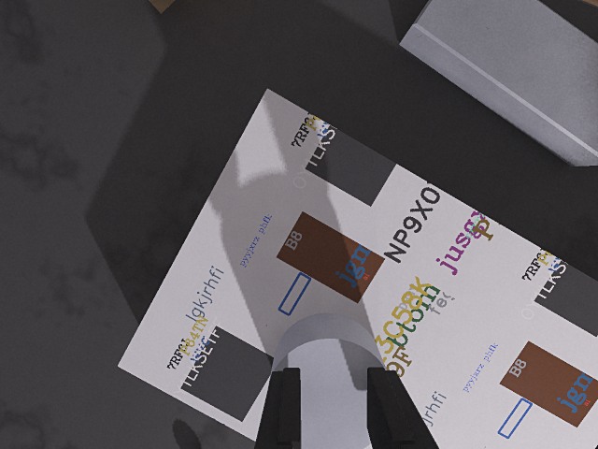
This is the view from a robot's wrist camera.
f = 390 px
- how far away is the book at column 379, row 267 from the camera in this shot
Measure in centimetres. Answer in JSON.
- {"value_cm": 17.0}
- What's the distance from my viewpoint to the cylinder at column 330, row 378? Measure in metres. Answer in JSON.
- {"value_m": 0.147}
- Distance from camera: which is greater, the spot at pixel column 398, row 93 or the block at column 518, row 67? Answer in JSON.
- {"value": "spot at pixel column 398, row 93"}
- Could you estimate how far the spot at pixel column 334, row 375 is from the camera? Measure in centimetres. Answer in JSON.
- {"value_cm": 14.7}
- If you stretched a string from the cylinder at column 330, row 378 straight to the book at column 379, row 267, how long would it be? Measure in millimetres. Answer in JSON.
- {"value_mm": 51}
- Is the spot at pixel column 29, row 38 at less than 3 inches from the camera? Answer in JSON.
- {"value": false}
